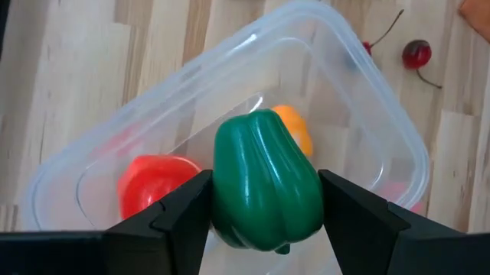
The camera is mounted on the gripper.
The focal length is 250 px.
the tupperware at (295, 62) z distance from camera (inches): 8.2
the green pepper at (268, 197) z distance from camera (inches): 3.3
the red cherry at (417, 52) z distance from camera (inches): 8.2
